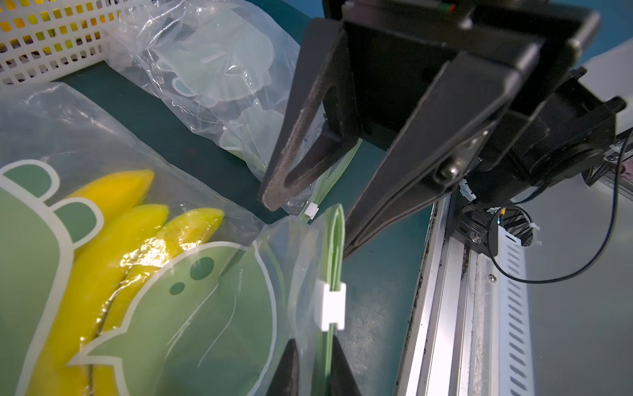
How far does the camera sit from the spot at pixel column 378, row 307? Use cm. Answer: 21.8 cm
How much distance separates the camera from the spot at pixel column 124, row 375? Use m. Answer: 0.111 m
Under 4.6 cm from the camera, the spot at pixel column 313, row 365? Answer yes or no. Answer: no
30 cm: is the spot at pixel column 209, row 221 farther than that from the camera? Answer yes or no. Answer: no
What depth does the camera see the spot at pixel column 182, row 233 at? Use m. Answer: 0.150 m
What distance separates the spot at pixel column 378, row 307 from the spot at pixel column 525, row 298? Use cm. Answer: 20.2 cm
